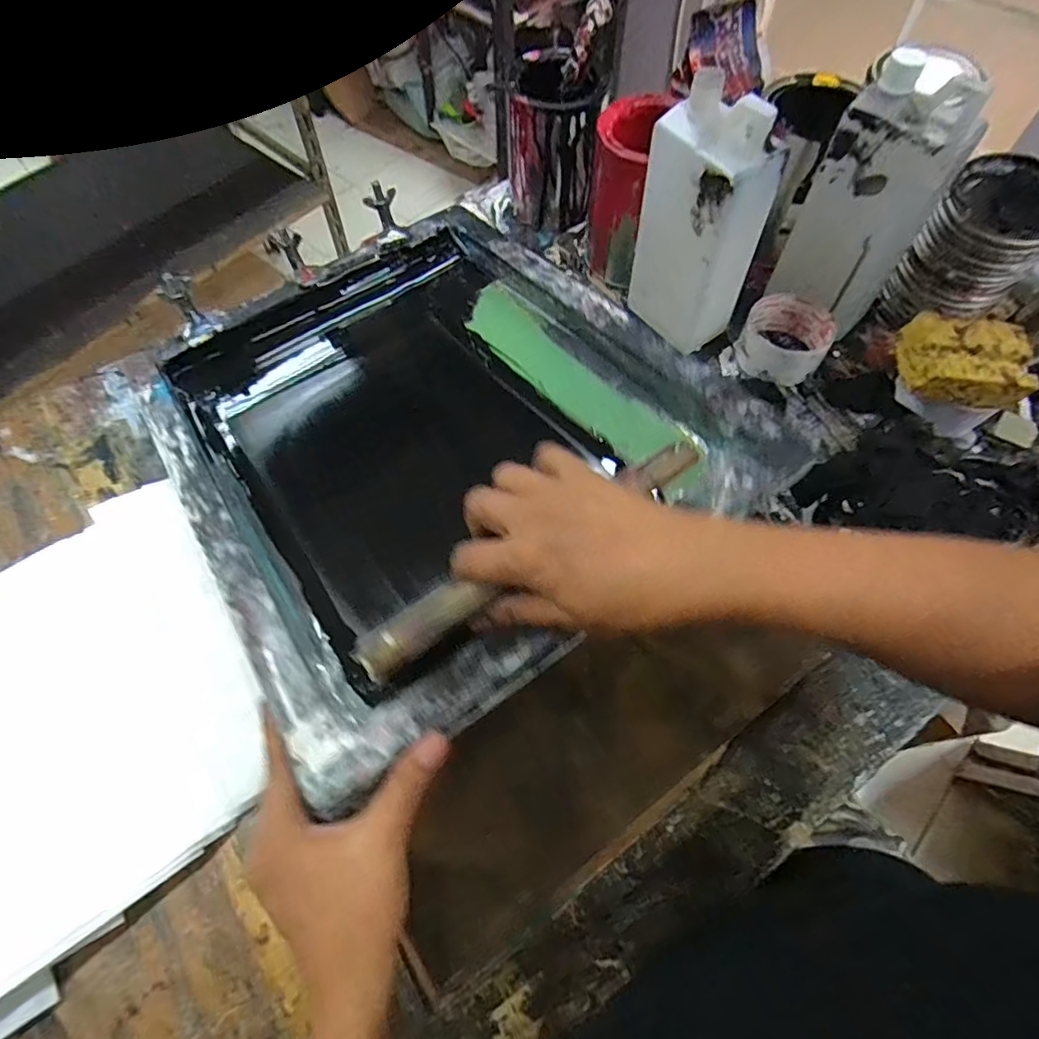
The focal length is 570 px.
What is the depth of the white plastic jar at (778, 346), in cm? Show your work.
Opposite edges: (804, 300), (763, 380)
Actual size ≈ 8.9 cm
Size in the image = √((804 - 763)² + (380 - 300)²) = 90 px
Depth = focal length × actual size / size in the image = 570 × 8.9 / 90 = 56.4 cm
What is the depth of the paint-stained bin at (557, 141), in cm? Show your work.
Opposite edges: (563, 47), (535, 231)
Actual size ≈ 21.3 cm
Size in the image = √((563 - 535)² + (231 - 47)²) = 186 px
Depth = focal length × actual size / size in the image = 570 × 21.3 / 186 = 65.3 cm
